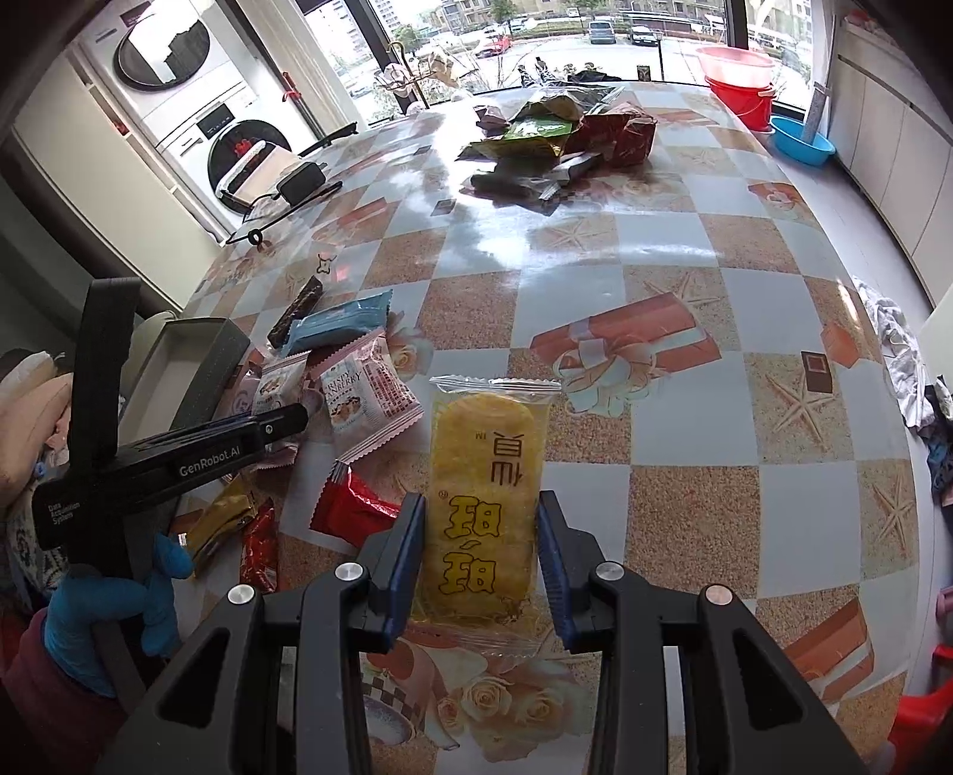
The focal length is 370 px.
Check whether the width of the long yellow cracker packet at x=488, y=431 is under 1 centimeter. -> No
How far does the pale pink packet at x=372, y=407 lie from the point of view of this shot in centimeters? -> Somewhere near 19.2 centimeters.
